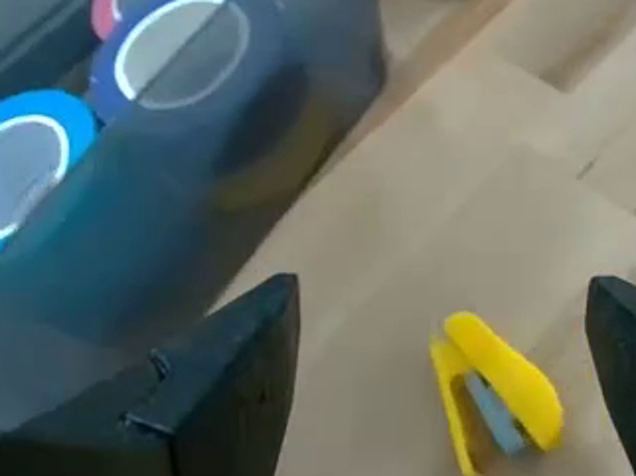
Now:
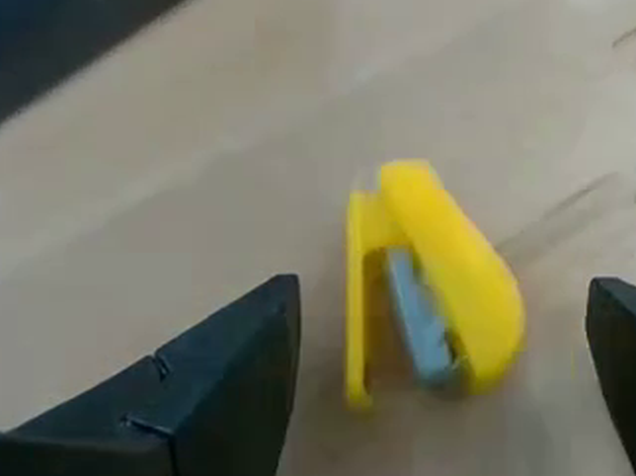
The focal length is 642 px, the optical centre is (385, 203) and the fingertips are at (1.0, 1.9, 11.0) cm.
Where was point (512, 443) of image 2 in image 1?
out of view
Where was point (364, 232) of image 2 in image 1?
[446, 367]
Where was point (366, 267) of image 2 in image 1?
[453, 390]
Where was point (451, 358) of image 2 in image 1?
[520, 436]
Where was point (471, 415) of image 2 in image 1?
[545, 474]
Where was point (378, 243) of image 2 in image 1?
[456, 372]
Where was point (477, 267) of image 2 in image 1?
[518, 370]
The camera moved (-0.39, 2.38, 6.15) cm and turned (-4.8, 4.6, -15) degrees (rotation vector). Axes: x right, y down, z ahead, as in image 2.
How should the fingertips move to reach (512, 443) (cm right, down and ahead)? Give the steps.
Match in image 1: out of view, so can't triangulate
Depth by eye ≈ 10.5 cm
Right of the camera = (x - centre x) · depth / focal length = (512 - 385) · 10.5 / 642 = 2.1 cm
Down from the camera = (y - centre y) · depth / focal length = (443 - 203) · 10.5 / 642 = 3.9 cm
From the fingertips = (right, down, depth) - fingertips = (2.1, 3.9, 10.5) - (1.0, 1.9, 11.0) = (1.1, 2.0, -0.5) cm
Would closing now pinch that exact spot? maybe
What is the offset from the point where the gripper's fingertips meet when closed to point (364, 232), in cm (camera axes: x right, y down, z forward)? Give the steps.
Match in image 1: (446, 367)
Lens distortion: small
Corrected for the turn = (446, 367) rotated by (4.8, -4.6, 15) degrees = (358, 314)
Shift in y = 314 - 232 = 82 px
Pixels from centre = 314 - 203 = 111 px
Depth = (focal length · move down - pixels from centre · move ahead) / shift = (642 · 2.38 - 111 · 6.15) / 82 = (1527.96 - 682.65) / 82 = 845.31 / 82 = 10.3 cm
Right of the camera = (x - centre x) · depth / focal length = (364 - 385) · 10.3 / 642 = -0.3 cm
Down from the camera = (y - centre y) · depth / focal length = (232 - 203) · 10.3 / 642 = 0.5 cm
From the fingertips = (right, down, depth) - fingertips = (-0.3, 0.5, 10.3) - (1.0, 1.9, 11.0) = (-1.3, -1.4, -0.7) cm
Would closing now pinch that exact spot? maybe
